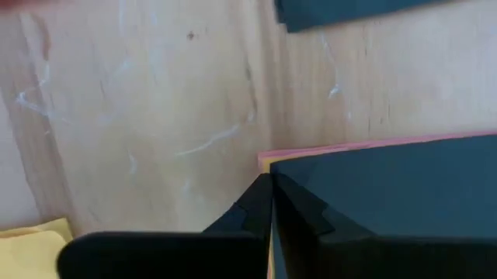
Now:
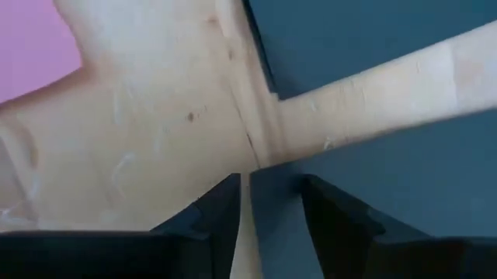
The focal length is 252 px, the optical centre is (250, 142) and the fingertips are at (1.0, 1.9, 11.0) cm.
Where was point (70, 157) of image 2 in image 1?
[76, 56]
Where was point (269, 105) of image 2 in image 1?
[275, 36]
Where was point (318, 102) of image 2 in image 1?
[333, 43]
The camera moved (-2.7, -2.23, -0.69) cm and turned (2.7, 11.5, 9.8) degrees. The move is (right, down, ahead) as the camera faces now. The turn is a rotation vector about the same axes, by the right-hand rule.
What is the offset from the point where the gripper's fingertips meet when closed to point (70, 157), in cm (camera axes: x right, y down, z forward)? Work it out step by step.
Same point in image 1: (76, 56)
Lens distortion: small
Without the rotation = (76, 56) rotated by (-2.7, -11.5, -9.8) degrees = (-23, 95)
Shift in x = -23 - 70 = -93 px
Pixels from centre = -23 - 250 = -273 px
Depth = (focal length * move right - pixels from centre * move ahead) / shift = (252 * (-2.7) - (-273) * (-0.69)) / (-93) = (-680.4 - 188.37) / (-93) = -868.77 / (-93) = 9.3 cm
Right of the camera = (x - centre x) * depth / focal length = (70 - 250) * 9.3 / 252 = -6.6 cm
Down from the camera = (y - centre y) * depth / focal length = (157 - 142) * 9.3 / 252 = 0.6 cm
From the fingertips = (right, down, depth) - fingertips = (-6.6, 0.6, 9.3) - (1.0, 1.9, 11.0) = (-7.6, -1.3, -1.7) cm
Between the fingers? no
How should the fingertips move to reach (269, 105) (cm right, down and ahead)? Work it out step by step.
Same point in image 1: (275, 36)
Lens distortion: small
Without the rotation = (275, 36) rotated by (-2.7, -11.5, -9.8) degrees = (207, 51)
Shift in x = 207 - 269 = -62 px
Pixels from centre = 207 - 250 = -43 px
Depth = (focal length * move right - pixels from centre * move ahead) / shift = (252 * (-2.7) - (-43) * (-0.69)) / (-62) = (-680.4 - 29.67) / (-62) = -710.07 / (-62) = 11.5 cm
Right of the camera = (x - centre x) * depth / focal length = (269 - 250) * 11.5 / 252 = 0.9 cm
Down from the camera = (y - centre y) * depth / focal length = (105 - 142) * 11.5 / 252 = -1.7 cm
From the fingertips = (right, down, depth) - fingertips = (0.9, -1.7, 11.5) - (1.0, 1.9, 11.0) = (-0.1, -3.6, 0.5) cm
Between the fingers? no
